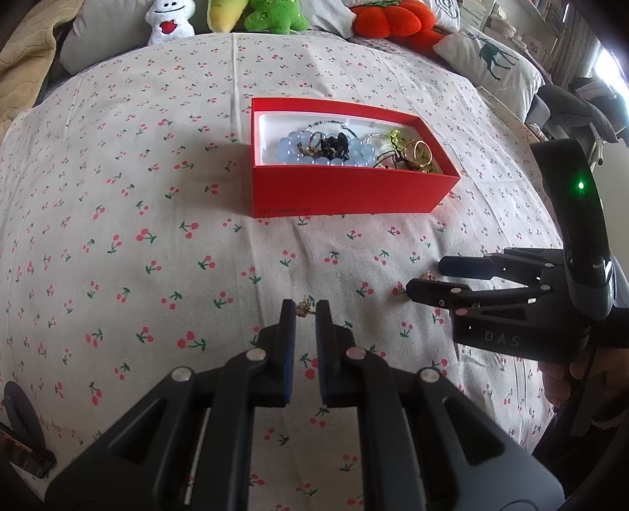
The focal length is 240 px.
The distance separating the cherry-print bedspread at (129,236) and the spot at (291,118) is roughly 0.169 m.
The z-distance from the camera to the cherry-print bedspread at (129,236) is 0.152 m.
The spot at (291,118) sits 0.196 m from the camera.
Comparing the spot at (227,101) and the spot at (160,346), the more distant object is the spot at (227,101).
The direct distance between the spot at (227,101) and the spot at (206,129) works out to 0.063 m.
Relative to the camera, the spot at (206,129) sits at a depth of 0.219 m.
